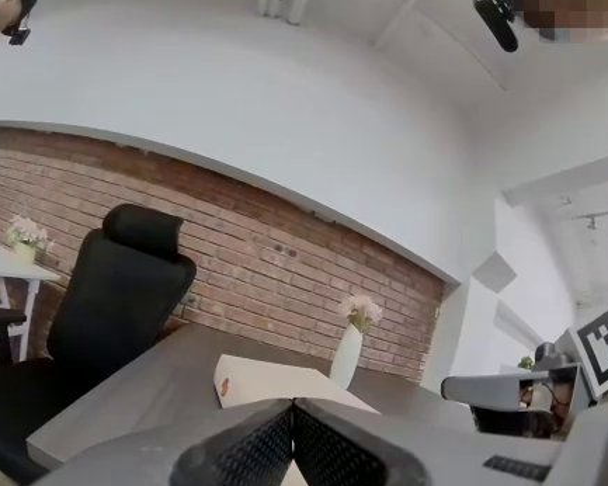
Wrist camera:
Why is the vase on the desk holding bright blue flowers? It isn't; the flowers are pale pink.
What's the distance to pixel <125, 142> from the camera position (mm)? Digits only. 807
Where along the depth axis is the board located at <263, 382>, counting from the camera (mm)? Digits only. 280
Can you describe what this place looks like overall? It looks like an office with a brick lower wall, a white upper wall and a high white ceiling. A grey desk stands in front, with flowers in a vase and a pale, flat-topped object on it, and a black chair is on the left. The dark gripper tips show at the bottom, and part of a black-and-white marker is at the right edge.
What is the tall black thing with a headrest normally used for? It's an office chair, used for sitting at a desk.
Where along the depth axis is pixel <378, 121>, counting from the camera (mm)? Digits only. 1216
